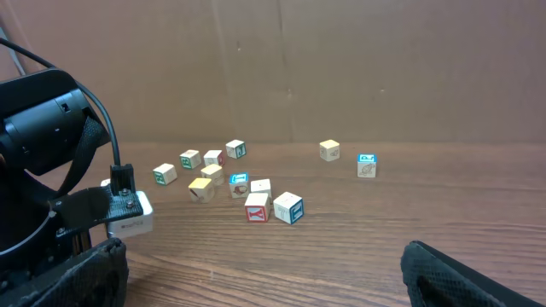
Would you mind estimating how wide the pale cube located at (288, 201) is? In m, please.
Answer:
0.041
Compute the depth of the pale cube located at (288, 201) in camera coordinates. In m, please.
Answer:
0.391
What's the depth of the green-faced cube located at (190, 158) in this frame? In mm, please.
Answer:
575
